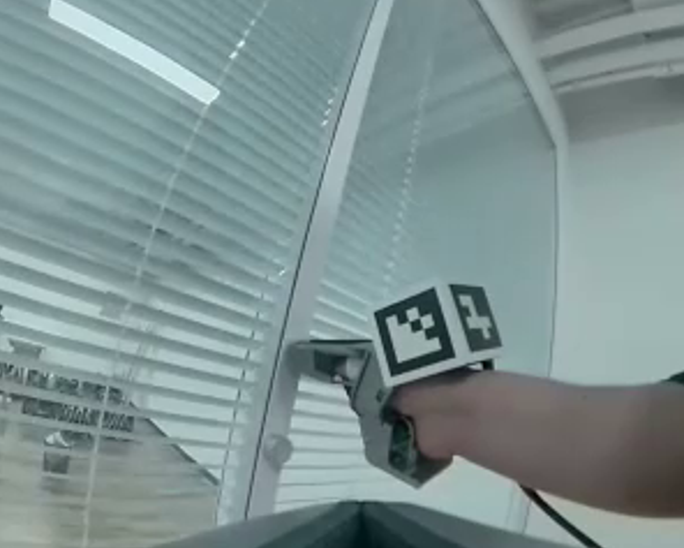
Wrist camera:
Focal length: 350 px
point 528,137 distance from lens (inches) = 33.8
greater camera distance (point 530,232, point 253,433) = point 530,232
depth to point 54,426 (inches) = 7.7
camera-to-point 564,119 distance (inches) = 47.9
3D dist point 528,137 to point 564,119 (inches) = 23.0
